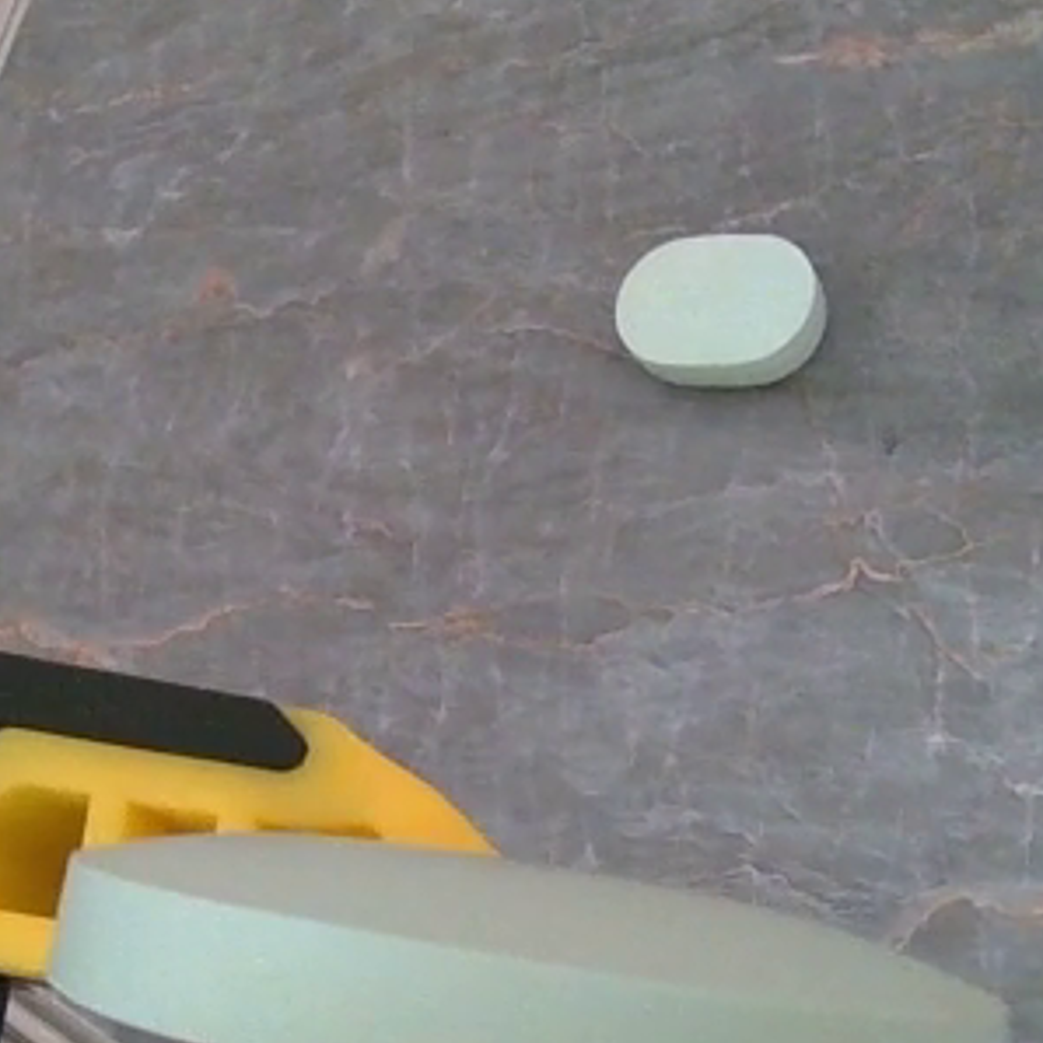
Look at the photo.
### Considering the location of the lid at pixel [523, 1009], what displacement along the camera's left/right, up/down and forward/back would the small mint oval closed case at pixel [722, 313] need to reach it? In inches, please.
left by 3.8 inches, then down by 5.1 inches, then back by 12.9 inches

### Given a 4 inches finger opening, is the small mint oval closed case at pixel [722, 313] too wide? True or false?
false

